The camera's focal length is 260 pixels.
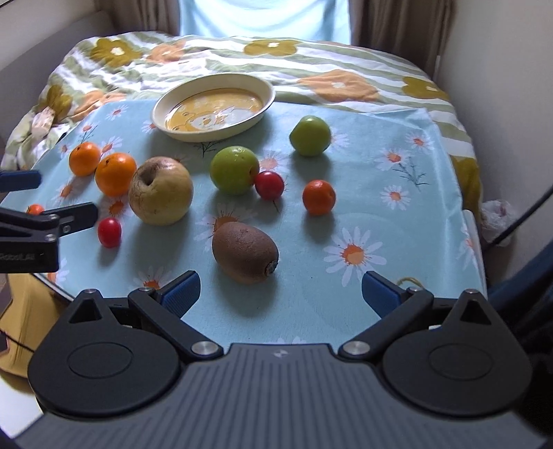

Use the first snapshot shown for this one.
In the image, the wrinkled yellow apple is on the left.
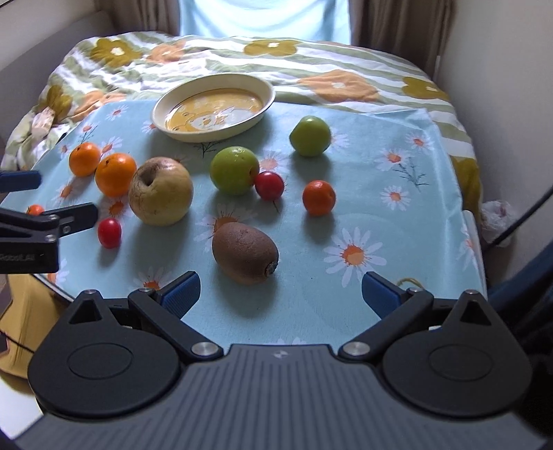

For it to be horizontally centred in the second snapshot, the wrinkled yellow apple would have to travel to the right.
